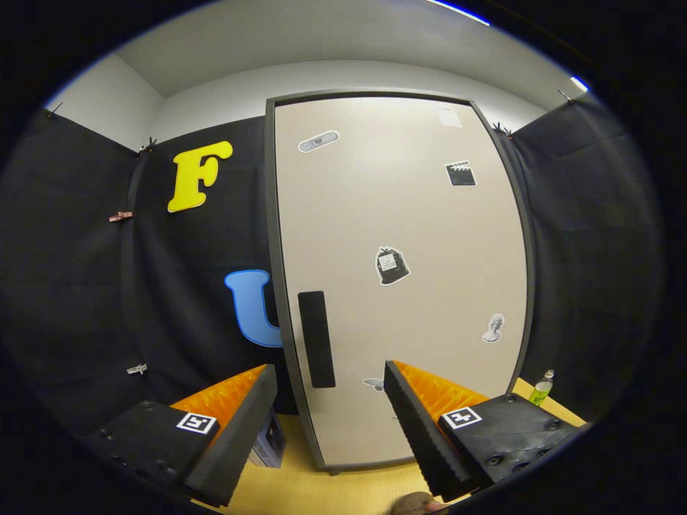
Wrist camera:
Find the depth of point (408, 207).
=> approximately 10.9 in
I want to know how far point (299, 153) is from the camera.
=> approximately 11.4 in
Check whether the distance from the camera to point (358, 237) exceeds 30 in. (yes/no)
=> no
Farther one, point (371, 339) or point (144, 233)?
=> point (144, 233)
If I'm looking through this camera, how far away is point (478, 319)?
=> approximately 10.4 in
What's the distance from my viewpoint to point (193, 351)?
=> approximately 24.0 in
